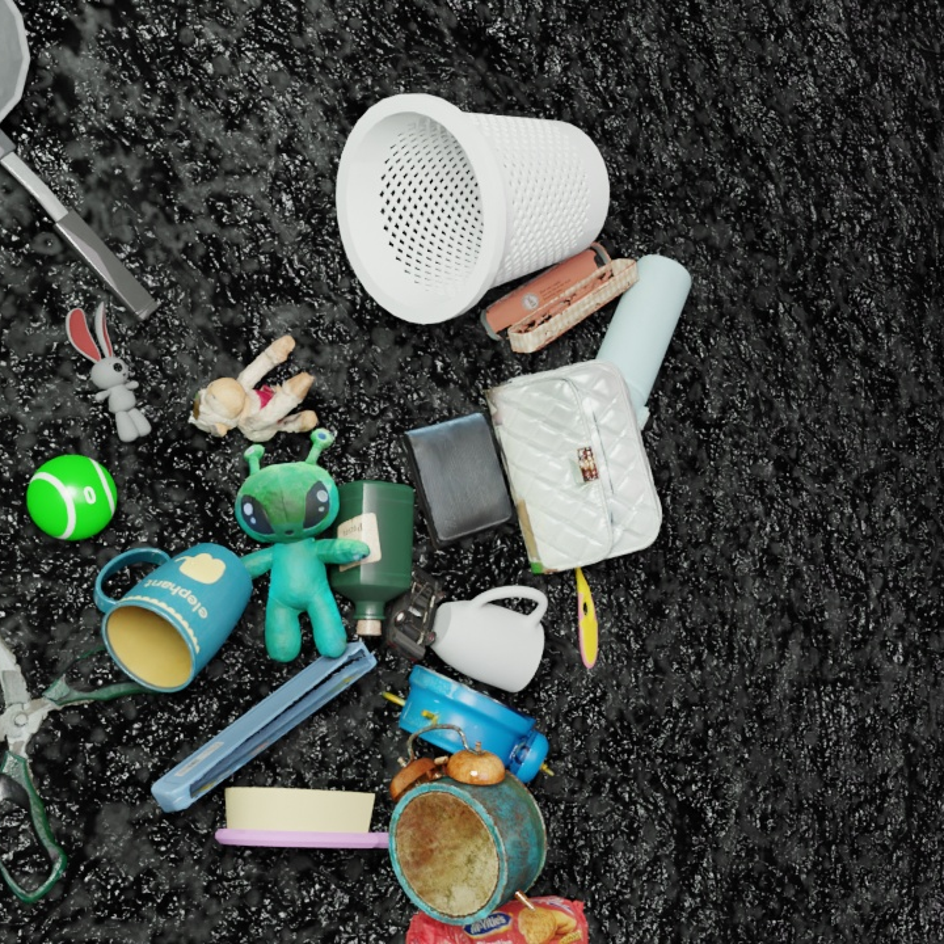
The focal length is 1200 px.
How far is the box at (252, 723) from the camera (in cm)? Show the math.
Endpoints: (159, 804), (366, 648)
Real span ≈ 21.1 cm
Span in the image = √((366 − 159)² + (804 − 648)²) = 259 px
Depth = focal length × real span ÷ span in the image = 1200 × 21.1 ÷ 259 = 97.8 cm
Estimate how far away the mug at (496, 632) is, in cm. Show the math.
Endpoints: (431, 643), (545, 643)
Real span ≈ 10.3 cm
Span in the image = 545 − 431 = 114 px
Depth = focal length × real span ÷ span in the image = 1200 × 10.3 ÷ 114 = 108.4 cm
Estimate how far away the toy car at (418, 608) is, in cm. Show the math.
Endpoints: (436, 579), (396, 650)
Real span ≈ 7.2 cm
Span in the image = √((436 − 396)² + (650 − 579)²) = 81 px
Depth = focal length × real span ÷ span in the image = 1200 × 7.2 ÷ 81 = 106.7 cm
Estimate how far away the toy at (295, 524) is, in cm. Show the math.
Endpoints: (262, 446), (318, 651)
Real span ≈ 17.9 cm
Span in the image = √((318 − 262)² + (651 − 446)²) = 213 px
Depth = focal length × real span ÷ span in the image = 1200 × 17.9 ÷ 213 = 100.8 cm
